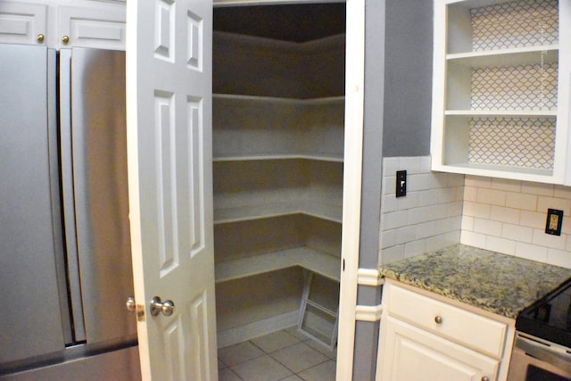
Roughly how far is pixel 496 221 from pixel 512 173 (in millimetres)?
427

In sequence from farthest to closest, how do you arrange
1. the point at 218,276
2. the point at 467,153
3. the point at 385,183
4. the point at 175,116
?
the point at 218,276, the point at 467,153, the point at 385,183, the point at 175,116

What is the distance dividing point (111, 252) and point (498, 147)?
1.90 metres

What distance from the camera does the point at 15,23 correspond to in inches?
63.3

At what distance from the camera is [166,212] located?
4.79 feet

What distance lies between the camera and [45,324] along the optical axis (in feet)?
5.49

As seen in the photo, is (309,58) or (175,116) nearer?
(175,116)

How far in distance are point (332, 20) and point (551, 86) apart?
4.51 ft

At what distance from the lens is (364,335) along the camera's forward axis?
186cm

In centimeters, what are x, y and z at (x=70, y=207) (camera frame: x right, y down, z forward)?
(-88, 7, 166)

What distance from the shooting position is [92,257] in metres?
1.70

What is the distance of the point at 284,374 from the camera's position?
8.54 feet

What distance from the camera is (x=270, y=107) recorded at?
311cm

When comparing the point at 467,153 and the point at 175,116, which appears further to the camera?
the point at 467,153

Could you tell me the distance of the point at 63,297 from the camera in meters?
1.70

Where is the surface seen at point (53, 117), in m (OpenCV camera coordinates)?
(-0.93, -0.29, 1.61)

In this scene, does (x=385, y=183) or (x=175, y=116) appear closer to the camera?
(x=175, y=116)

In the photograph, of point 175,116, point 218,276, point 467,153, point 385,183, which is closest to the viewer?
point 175,116

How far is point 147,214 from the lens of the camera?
4.43ft

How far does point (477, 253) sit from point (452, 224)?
20 centimetres

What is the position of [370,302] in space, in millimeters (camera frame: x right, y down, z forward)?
(387, 507, 1832)

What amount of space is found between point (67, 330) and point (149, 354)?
1.91ft

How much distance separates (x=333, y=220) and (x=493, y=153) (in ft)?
3.66
